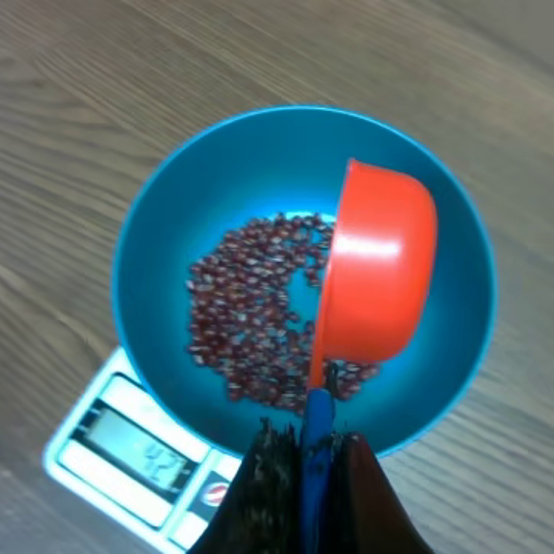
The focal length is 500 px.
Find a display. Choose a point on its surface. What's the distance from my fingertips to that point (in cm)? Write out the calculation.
Where the fingertips would meet: at (326, 458), depth ≈ 9.5 cm
Display: at (126, 443), depth ≈ 26.4 cm
Ahead = object depth - fingertip depth = 26.4 - 9.5 = 16.9 cm
Right of the fingertips ≈ -10.6 cm
Down from the fingertips ≈ 5.5 cm
Distance = sqrt(ahead^2 + right^2 + down^2) = sqrt(16.9^2 + (-10.6)^2 + 5.5^2) = 20.7 cm
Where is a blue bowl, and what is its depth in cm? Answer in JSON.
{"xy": [257, 168], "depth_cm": 27.0}
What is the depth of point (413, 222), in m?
0.140
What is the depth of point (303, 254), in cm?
28.3
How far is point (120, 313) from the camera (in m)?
0.204
